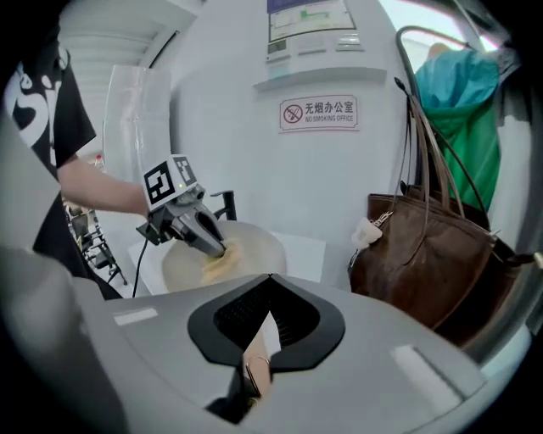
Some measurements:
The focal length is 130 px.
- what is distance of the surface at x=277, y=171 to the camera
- 0.447 m
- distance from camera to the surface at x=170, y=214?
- 0.159 m
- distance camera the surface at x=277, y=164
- 0.438 m
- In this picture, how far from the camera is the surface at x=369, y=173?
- 0.314 m
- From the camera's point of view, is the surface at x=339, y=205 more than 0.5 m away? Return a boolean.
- false
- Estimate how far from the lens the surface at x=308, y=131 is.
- 0.355 m
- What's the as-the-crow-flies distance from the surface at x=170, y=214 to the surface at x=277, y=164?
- 0.369 m
